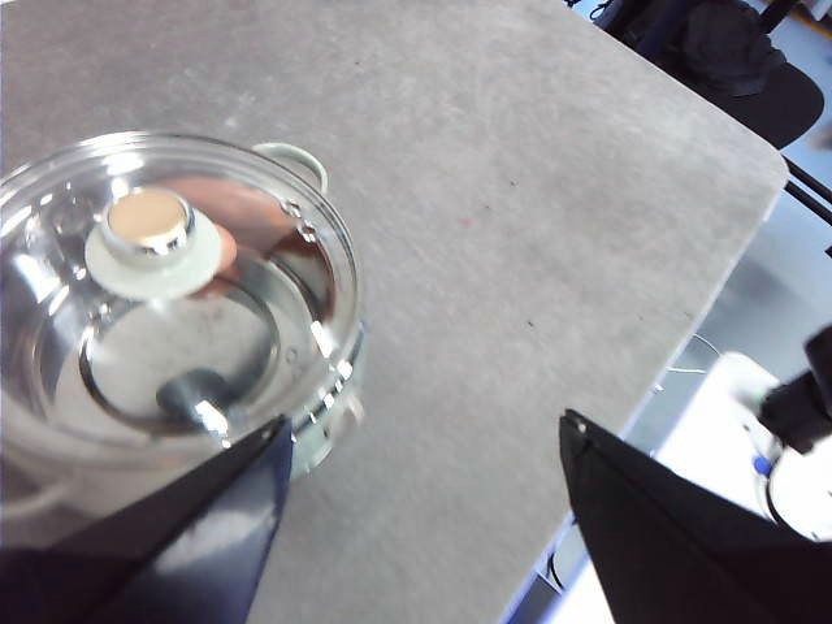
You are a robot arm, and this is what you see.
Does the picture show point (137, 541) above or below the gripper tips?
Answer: In the picture, point (137, 541) is below the gripper tips.
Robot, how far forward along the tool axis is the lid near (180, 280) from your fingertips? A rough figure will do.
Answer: Close to 19 centimetres.
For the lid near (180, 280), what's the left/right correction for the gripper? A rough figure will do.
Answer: Best guess: 13 centimetres left.
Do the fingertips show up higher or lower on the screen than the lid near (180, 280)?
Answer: The fingertips are lower in the camera image.
